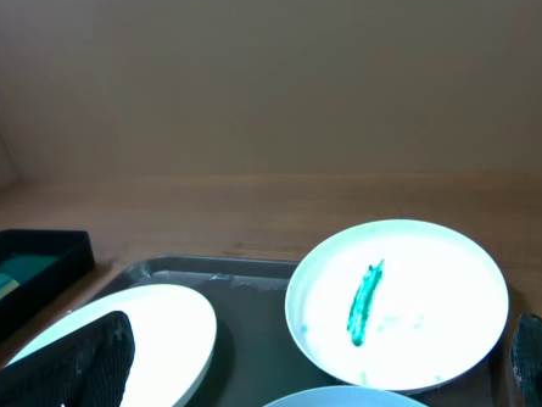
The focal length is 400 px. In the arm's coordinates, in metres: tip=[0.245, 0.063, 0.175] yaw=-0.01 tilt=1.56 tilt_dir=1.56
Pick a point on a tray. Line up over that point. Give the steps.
Tray: pixel (251, 296)
Going straight down, the gripper lands: below the picture
Offset right in the picture ≈ -0.102 m
Offset up in the picture ≈ 0.244 m
Picture right, in the arm's axes = (cos(yaw), sin(yaw)) = (cos(-0.01), sin(-0.01)) = (1.000, -0.010)
Picture up, in the arm's axes = (-sin(yaw), cos(yaw)) = (0.010, 1.000)
Move = offset right * picture right + offset up * picture up = -0.102 * (1.000, -0.010) + 0.244 * (0.010, 1.000) = (-0.100, 0.245) m
Target = tip + move = (0.245, 0.063) + (-0.100, 0.245) = (0.145, 0.308) m
Distance to move = sqrt((-0.100)^2 + 0.245^2) = 0.265 m
Lined up before moving (within 0.02 m)? 0.265 >= 0.02, so no
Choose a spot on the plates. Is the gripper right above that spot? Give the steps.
Plates: pixel (425, 297)
Going straight down, the gripper lands: below the picture
Offset right in the picture ≈ 0.064 m
Offset up in the picture ≈ 0.201 m
Picture right, in the arm's axes = (cos(yaw), sin(yaw)) = (cos(-0.01), sin(-0.01)) = (1.000, -0.010)
Picture up, in the arm's axes = (-sin(yaw), cos(yaw)) = (0.010, 1.000)
Move = offset right * picture right + offset up * picture up = 0.064 * (1.000, -0.010) + 0.201 * (0.010, 1.000) = (0.066, 0.200) m
Target = tip + move = (0.245, 0.063) + (0.066, 0.200) = (0.311, 0.263) m
Distance to move = sqrt(0.066^2 + 0.200^2) = 0.211 m
Lined up (within 0.02 m)? 0.211 >= 0.02, so no
